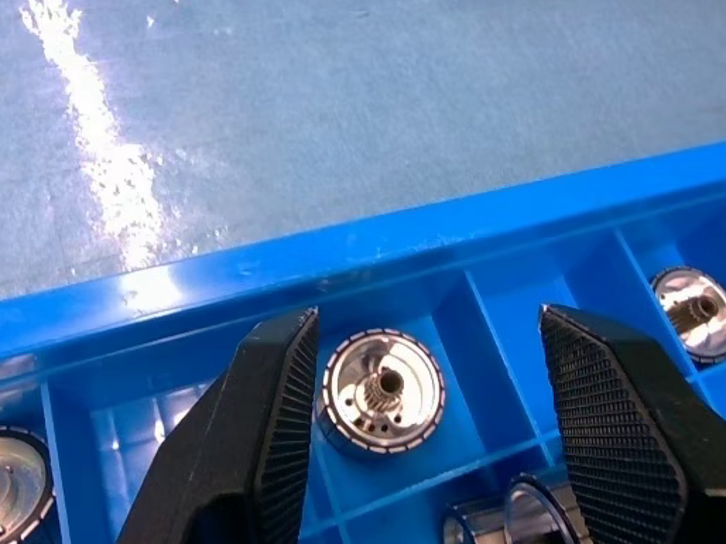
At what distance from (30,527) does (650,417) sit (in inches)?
5.37

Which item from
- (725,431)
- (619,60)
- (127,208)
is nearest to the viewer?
(725,431)

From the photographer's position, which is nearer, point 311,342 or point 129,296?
point 311,342

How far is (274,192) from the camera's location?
0.211m

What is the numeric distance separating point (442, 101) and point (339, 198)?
74mm

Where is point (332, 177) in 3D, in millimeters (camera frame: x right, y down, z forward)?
(-12, -37, 219)

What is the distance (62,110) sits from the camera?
8.21 inches

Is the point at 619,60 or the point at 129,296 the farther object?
the point at 619,60

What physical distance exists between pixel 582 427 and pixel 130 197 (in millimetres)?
170

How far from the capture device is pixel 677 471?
0.209ft

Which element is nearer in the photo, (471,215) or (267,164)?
(471,215)

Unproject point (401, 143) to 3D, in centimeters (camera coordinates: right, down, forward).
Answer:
(1.6, -5.4, 23.4)

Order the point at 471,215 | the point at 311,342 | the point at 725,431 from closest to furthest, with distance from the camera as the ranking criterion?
the point at 725,431 → the point at 311,342 → the point at 471,215

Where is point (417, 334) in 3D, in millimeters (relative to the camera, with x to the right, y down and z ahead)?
(18, 21, 189)

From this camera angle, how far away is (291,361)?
8.1 cm

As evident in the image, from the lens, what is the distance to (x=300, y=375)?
8.5 centimetres

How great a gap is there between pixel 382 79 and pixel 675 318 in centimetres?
15.3

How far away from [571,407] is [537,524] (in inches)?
2.14

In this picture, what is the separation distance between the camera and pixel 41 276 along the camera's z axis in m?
0.180

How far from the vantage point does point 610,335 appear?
8.5cm

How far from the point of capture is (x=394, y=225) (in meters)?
0.142

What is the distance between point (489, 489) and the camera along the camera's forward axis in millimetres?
163

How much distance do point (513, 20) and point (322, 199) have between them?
0.507ft
